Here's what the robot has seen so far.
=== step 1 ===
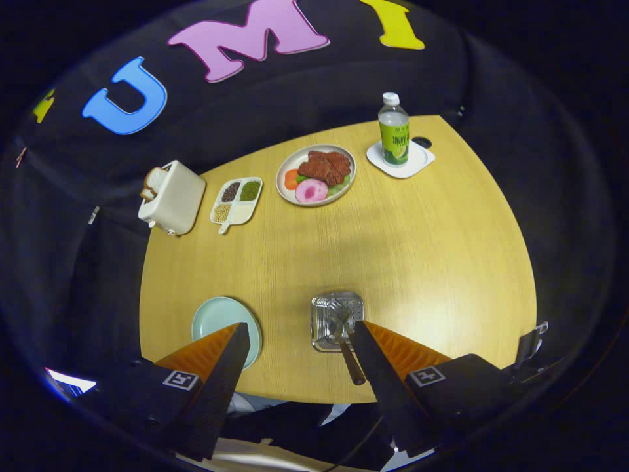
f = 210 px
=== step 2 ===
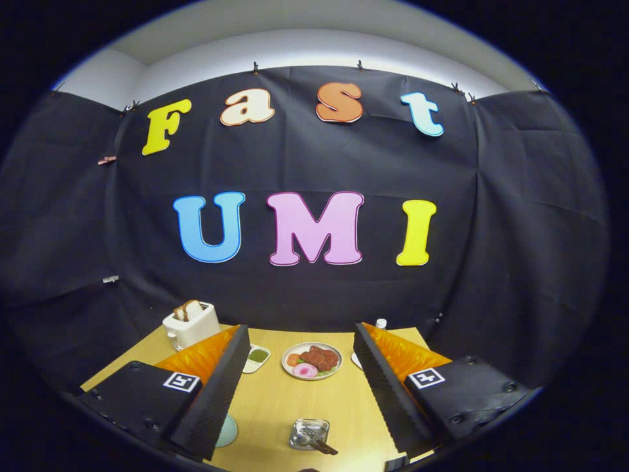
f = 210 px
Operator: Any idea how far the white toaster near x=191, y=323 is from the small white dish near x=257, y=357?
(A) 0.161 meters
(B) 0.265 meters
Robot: B
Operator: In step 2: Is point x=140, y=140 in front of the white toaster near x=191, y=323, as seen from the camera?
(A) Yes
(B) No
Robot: B
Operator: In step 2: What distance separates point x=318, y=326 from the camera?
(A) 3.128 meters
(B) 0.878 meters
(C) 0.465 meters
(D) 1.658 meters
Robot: B
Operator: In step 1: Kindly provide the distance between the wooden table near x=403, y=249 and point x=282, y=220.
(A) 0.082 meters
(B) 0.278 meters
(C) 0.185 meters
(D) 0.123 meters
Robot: B
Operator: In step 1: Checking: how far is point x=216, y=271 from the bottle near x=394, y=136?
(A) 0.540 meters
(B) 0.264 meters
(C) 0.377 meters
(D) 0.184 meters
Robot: A
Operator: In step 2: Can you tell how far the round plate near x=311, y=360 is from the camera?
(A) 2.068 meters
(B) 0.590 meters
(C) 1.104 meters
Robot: B
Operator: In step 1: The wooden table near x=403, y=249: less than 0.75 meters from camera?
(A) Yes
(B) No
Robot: A
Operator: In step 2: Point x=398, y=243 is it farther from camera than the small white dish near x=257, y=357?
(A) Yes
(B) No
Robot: A
